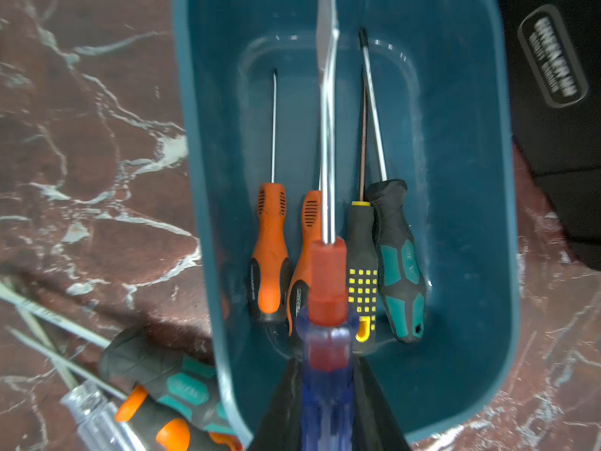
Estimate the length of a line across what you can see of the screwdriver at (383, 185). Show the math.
Actual span ≈ 2.7 cm
Edge pixels: (367, 189), (405, 182)
Span in pixels = √((405 − 367)² + (189 − 182)²) = 39 px
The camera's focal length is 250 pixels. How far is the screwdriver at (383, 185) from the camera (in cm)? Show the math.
Depth = focal length × actual span ÷ span in pixels = 250 × 2.7 ÷ 39 = 17.3 cm
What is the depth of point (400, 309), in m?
0.173
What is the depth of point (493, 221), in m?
0.164
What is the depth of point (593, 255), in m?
0.231
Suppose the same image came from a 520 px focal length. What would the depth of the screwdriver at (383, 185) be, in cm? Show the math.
Depth = focal length × actual span ÷ span in pixels = 520 × 2.7 ÷ 39 = 36.0 cm
